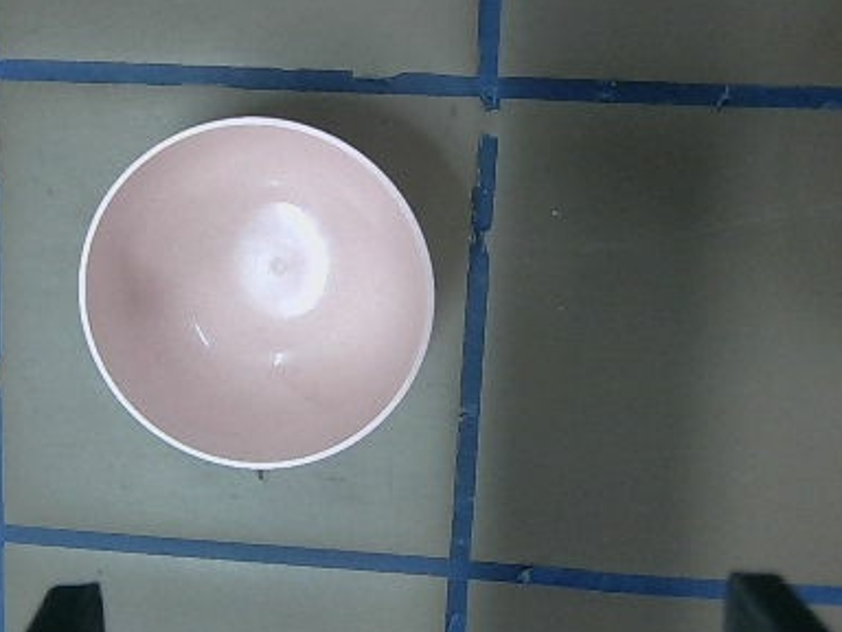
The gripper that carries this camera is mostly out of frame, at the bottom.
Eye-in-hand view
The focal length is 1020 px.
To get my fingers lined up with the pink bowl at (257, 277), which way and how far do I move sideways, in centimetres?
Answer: 4.8 cm left, more or less.
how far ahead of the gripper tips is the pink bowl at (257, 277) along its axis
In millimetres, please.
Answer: Estimated 323 mm.
